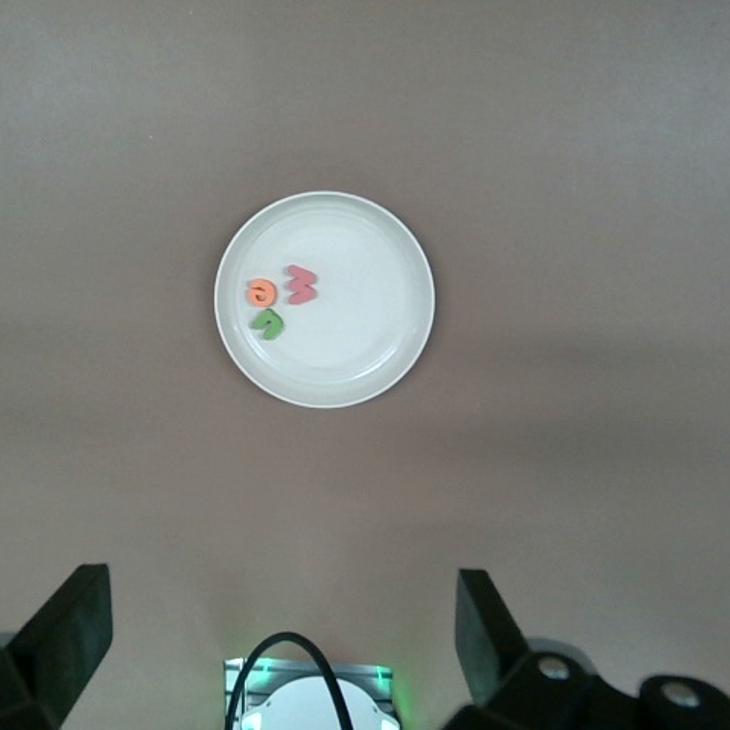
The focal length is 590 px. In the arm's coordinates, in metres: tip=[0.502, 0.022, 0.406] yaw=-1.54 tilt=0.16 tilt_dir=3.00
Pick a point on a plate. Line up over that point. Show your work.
Plate: at (326, 292)
Going straight down, the gripper lands at: (323, 314)
Error right in the image ≈ 0.003 m
Error up in the image ≈ 0.021 m
Image right, in the arm's axes = (cos(yaw), sin(yaw)) = (cos(-1.54), sin(-1.54)) = (0.031, -1.000)
Image up, in the arm's axes = (-sin(yaw), cos(yaw)) = (1.000, 0.031)
Move = error right * image right + error up * image up = 0.003 * (0.031, -1.000) + 0.021 * (1.000, 0.031) = (0.021, -0.002) m
Goal = tip + move = (0.502, 0.022) + (0.021, -0.002) = (0.523, 0.020) m
Distance to move = sqrt(0.021^2 + (-0.002)^2) = 0.021 m
Lined up before the move (within 0.02 m)? 0.021 >= 0.02, so no
